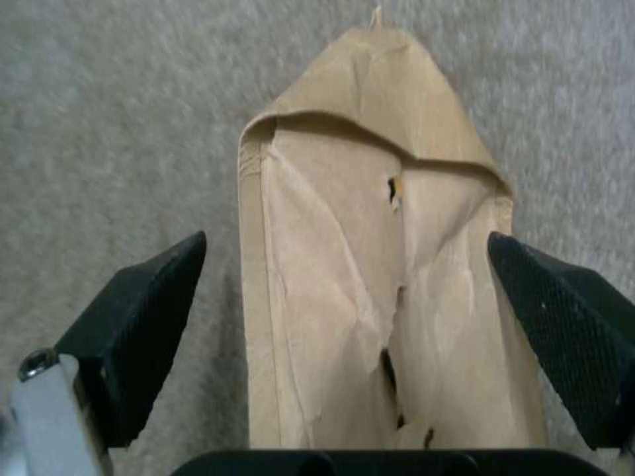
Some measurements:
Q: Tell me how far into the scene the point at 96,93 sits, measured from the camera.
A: 15.7 centimeters.
